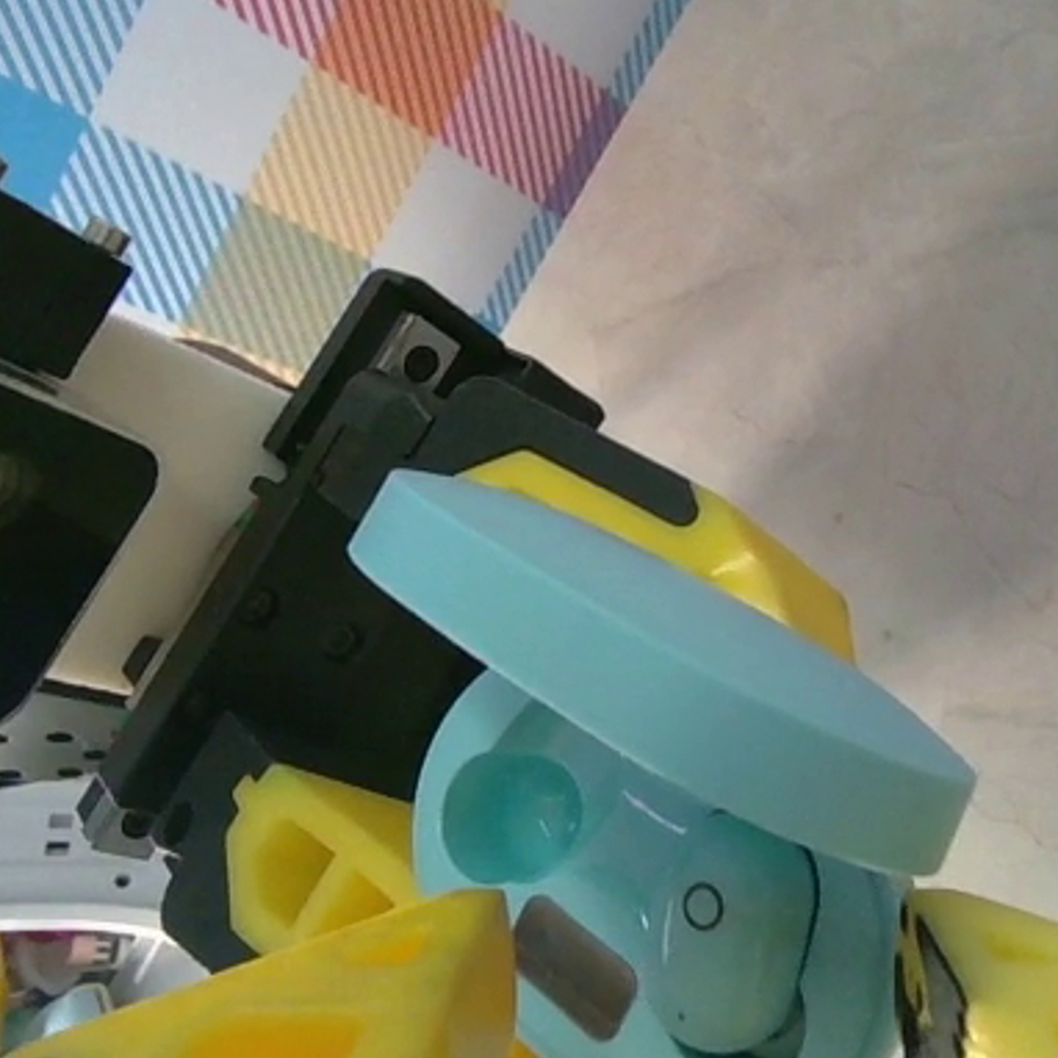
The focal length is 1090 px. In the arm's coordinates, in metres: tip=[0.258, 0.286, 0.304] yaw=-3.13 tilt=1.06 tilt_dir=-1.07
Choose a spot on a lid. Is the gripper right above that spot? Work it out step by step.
Lid: at (718, 699)
Going straight down, the gripper lands at: (737, 948)
Gap right in the image: about 0.020 m
Gap up in the image: about 0.014 m
Image right, in the arm's axes = (cos(yaw), sin(yaw)) = (cos(-3.13), sin(-3.13)) = (-1.000, -0.012)
Image up, in the arm's axes = (-sin(yaw), cos(yaw)) = (0.012, -1.000)
Move = gap right * image right + gap up * image up = 0.020 * (-1.000, -0.012) + 0.014 * (0.012, -1.000) = (-0.020, -0.014) m
New position = tip + move = (0.258, 0.286) + (-0.020, -0.014) = (0.238, 0.272) m
Length of the move = sqrt((-0.020)^2 + (-0.014)^2) = 0.024 m
Lined up (within 0.02 m)? 0.024 >= 0.02, so no
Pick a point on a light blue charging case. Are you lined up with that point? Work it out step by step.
Light blue charging case: at (646, 718)
Going straight down, the gripper lands at: (737, 948)
Gap right in the image: about 0.016 m (measured in the arm's xy plane; from this camera angle, the point appears left of the landing spot)
Gap up in the image: about 0.013 m
Image right, in the arm's axes = (cos(yaw), sin(yaw)) = (cos(-3.13), sin(-3.13)) = (-1.000, -0.012)
Image up, in the arm's axes = (-sin(yaw), cos(yaw)) = (0.012, -1.000)
Move = gap right * image right + gap up * image up = 0.016 * (-1.000, -0.012) + 0.013 * (0.012, -1.000) = (-0.016, -0.013) m
New position = tip + move = (0.258, 0.286) + (-0.016, -0.013) = (0.242, 0.273) m
Length of the move = sqrt((-0.016)^2 + (-0.013)^2) = 0.021 m
Lined up (within 0.02 m)? 0.021 >= 0.02, so no
